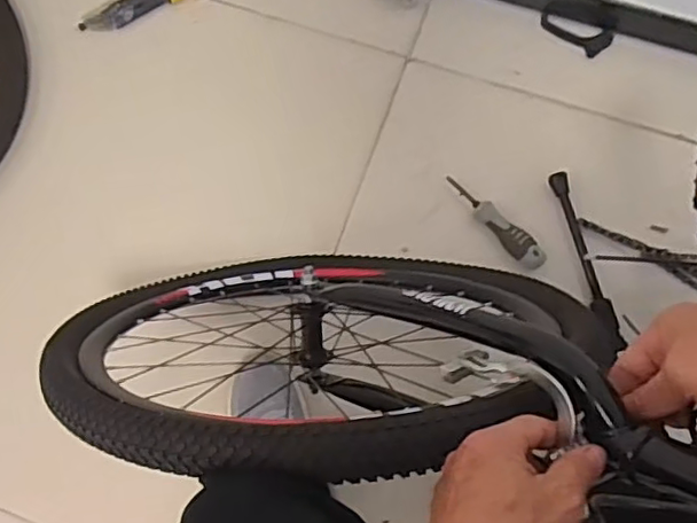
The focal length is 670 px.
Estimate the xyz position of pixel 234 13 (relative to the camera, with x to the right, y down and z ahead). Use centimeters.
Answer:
(-17.4, -35.6, 103.0)

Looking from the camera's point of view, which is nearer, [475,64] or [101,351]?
[101,351]

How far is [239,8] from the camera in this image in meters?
1.031

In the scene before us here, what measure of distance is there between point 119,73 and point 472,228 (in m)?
0.554

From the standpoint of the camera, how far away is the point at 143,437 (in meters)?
0.450

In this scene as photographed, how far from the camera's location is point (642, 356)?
1.549 feet

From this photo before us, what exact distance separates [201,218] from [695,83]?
70.0cm

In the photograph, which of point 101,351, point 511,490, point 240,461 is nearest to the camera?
point 511,490

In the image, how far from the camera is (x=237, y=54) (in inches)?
40.65

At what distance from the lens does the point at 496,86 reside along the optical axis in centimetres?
102.2

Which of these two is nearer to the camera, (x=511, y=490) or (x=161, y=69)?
(x=511, y=490)

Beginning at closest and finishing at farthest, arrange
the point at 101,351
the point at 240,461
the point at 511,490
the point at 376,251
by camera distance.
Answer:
the point at 511,490
the point at 240,461
the point at 101,351
the point at 376,251

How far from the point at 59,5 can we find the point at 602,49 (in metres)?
0.771

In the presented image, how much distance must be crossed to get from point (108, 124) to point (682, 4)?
0.777 meters

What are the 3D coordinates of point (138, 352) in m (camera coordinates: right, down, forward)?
(-0.215, 0.093, 0.655)

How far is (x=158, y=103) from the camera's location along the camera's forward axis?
101.1 centimetres

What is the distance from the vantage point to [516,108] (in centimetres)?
101.8

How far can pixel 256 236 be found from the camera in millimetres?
998

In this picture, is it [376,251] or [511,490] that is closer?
[511,490]

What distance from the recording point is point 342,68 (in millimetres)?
1026

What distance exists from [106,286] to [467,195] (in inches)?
20.47

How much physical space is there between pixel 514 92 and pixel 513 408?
65.8cm

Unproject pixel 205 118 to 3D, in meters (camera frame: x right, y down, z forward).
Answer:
(-0.218, -0.209, 1.023)
